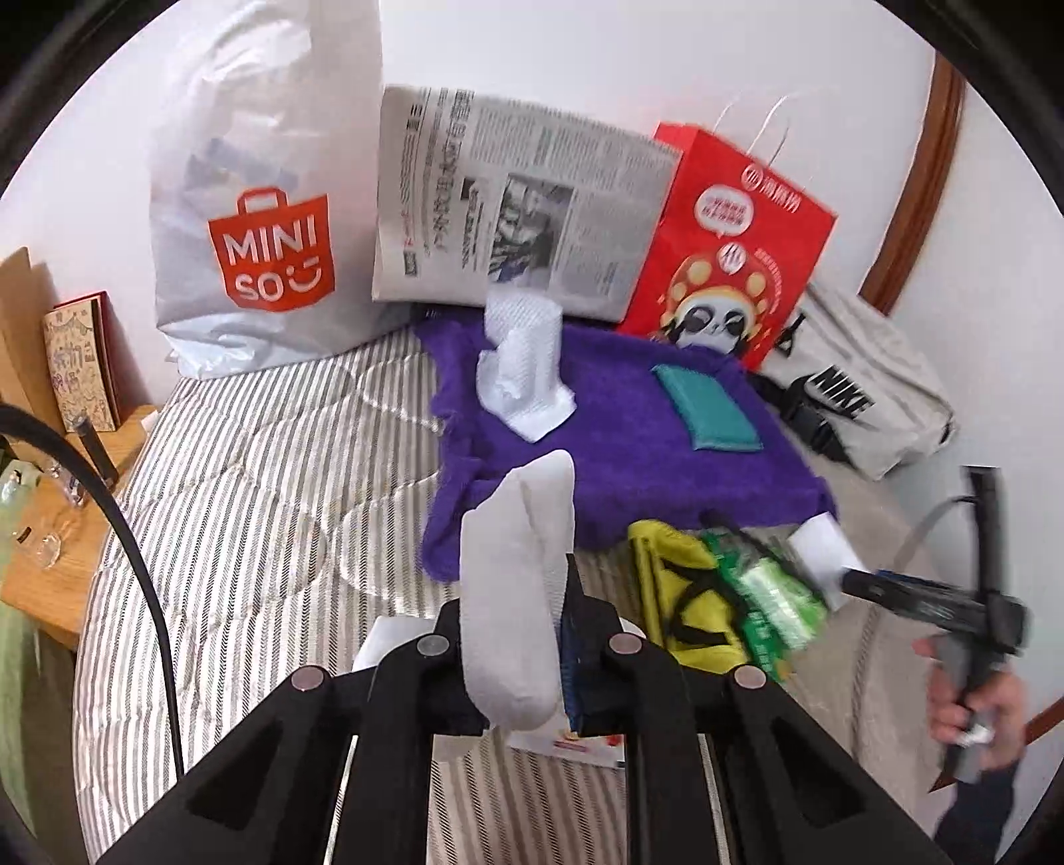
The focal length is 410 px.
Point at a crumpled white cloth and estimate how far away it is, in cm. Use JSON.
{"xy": [526, 363], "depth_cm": 28.8}
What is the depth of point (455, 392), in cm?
27.5
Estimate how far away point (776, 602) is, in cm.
22.3
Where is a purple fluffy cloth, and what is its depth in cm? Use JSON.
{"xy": [619, 426], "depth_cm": 34.4}
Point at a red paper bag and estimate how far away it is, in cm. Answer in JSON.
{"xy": [732, 247], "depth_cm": 35.6}
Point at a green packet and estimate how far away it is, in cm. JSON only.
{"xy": [772, 599], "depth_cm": 22.6}
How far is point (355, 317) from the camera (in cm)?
30.7
